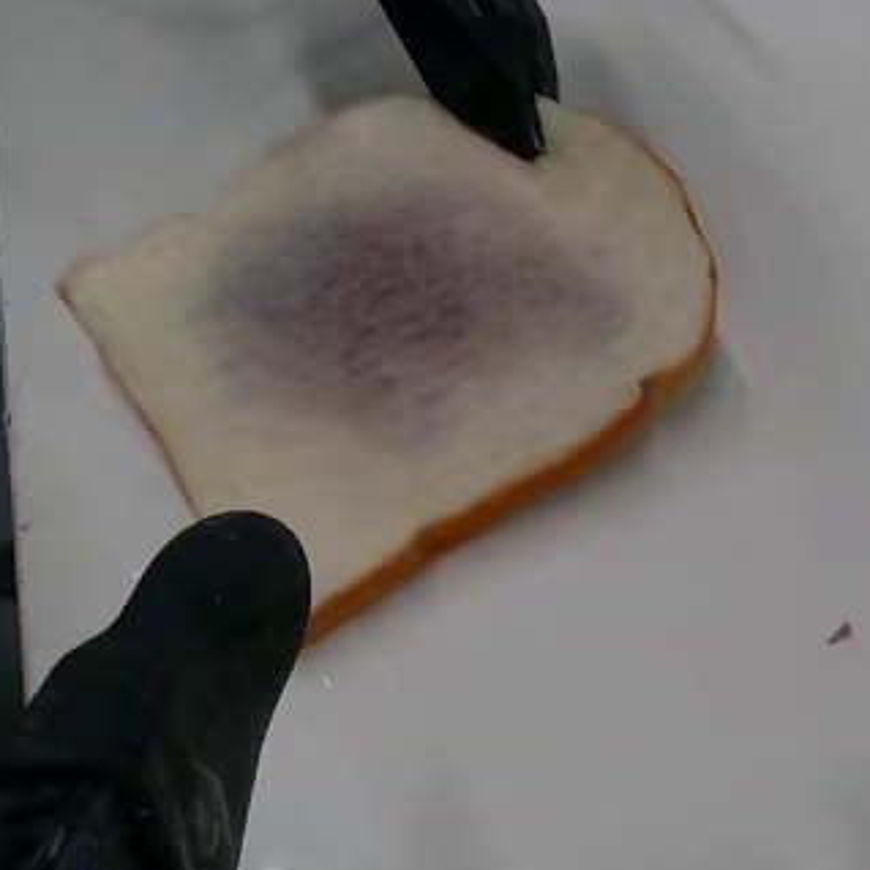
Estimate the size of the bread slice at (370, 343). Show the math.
Physical size ≈ 14.1 cm
Endpoints: (173, 465), (664, 164)
Size in pixels = √((664 - 173)² + (465 - 164)²) = 576 px
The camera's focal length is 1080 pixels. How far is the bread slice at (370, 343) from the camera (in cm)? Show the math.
Distance from the camera = focal length × physical size / size in pixels = 1080 × 14.1 / 576 = 26.4 cm
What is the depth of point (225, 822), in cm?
8.1
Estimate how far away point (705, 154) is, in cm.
30.8
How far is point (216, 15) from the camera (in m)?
0.340
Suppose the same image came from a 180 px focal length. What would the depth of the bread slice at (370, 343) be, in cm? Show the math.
Distance from the camera = focal length × physical size / size in pixels = 180 × 14.1 / 576 = 4.4 cm
